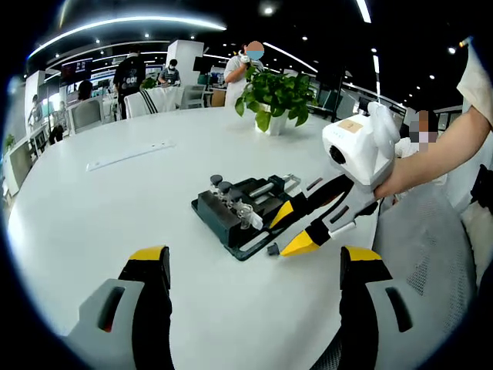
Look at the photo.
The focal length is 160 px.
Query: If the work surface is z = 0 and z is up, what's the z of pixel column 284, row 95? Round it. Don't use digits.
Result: Nineteen centimetres.
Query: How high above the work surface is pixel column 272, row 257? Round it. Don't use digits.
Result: Zero centimetres.
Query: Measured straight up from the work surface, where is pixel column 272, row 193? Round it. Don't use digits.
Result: Two centimetres.
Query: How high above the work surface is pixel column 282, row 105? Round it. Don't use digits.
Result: Fifteen centimetres.
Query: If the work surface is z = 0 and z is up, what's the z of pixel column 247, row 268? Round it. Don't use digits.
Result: Zero centimetres.
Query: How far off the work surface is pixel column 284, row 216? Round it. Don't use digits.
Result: Five centimetres.
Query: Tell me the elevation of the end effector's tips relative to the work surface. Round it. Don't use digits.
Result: Nine centimetres.
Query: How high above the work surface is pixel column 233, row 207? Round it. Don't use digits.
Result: Five centimetres.
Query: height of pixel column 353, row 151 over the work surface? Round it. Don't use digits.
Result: Seventeen centimetres.
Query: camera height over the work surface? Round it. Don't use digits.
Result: Twenty centimetres.
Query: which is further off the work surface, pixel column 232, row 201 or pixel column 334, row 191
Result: Pixel column 334, row 191.
